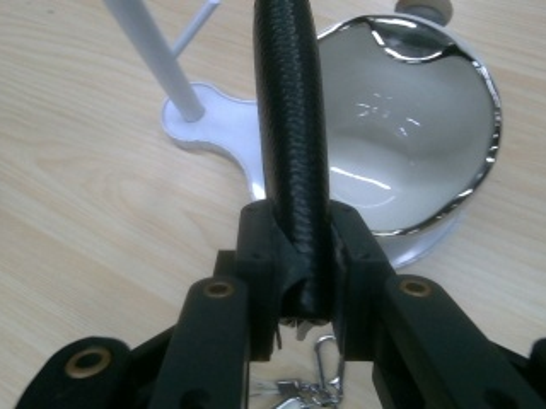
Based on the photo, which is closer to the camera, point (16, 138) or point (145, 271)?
point (145, 271)

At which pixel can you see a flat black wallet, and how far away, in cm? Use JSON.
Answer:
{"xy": [290, 128], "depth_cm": 9.8}

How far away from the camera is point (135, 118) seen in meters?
0.342

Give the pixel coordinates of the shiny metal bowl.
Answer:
(415, 162)

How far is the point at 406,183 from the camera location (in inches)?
10.75

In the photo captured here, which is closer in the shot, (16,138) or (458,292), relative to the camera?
(458,292)

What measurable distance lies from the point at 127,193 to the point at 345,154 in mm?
189

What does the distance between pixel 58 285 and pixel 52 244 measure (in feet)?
0.122

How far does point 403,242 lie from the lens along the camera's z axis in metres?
0.264

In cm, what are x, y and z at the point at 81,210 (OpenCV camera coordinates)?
(-17.0, 0.5, 32.3)

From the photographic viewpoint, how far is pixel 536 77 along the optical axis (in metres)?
0.307

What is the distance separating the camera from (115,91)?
354mm

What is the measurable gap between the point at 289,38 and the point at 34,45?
396mm

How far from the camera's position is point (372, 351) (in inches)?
3.09

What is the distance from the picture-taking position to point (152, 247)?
1.001 feet

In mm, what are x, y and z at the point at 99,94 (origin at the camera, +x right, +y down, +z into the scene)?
(-169, -107, 355)

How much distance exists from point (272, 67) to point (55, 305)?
0.292m

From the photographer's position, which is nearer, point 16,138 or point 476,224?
point 476,224

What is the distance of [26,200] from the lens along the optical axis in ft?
1.091
